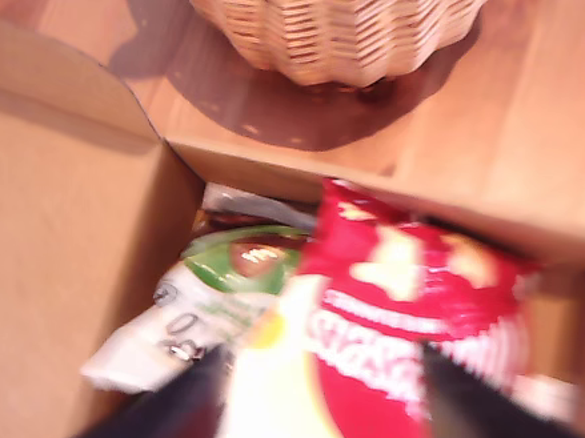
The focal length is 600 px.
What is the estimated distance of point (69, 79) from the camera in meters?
0.23

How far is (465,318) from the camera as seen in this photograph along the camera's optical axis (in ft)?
0.77

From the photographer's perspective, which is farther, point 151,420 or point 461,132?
point 461,132

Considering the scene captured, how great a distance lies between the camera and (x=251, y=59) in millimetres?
309

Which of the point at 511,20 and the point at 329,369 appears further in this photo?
the point at 511,20

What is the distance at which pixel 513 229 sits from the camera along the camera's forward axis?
0.820 feet

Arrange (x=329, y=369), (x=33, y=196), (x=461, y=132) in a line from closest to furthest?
1. (x=329, y=369)
2. (x=33, y=196)
3. (x=461, y=132)

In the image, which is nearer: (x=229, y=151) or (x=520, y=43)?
(x=229, y=151)

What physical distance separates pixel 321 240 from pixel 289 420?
0.239 ft

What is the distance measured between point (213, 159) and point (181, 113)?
7.8 centimetres

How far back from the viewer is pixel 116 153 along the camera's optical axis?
0.870ft

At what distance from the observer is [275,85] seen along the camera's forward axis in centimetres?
34.0

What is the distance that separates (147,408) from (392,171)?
238 millimetres

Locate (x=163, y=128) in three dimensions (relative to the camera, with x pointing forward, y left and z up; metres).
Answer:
(0.344, 0.073, 0.051)

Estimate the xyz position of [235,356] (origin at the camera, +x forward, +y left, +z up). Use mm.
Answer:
(222, 21, -51)

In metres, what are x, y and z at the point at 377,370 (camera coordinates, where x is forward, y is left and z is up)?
(0.216, -0.031, -0.055)

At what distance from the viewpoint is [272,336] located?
214 mm

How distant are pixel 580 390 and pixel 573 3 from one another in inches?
7.93

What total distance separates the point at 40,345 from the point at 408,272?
15.4 cm

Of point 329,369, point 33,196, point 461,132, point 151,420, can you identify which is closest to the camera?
point 151,420

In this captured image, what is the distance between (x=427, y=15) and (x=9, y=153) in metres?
0.19

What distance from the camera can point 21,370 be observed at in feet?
0.82

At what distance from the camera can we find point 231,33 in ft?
0.94
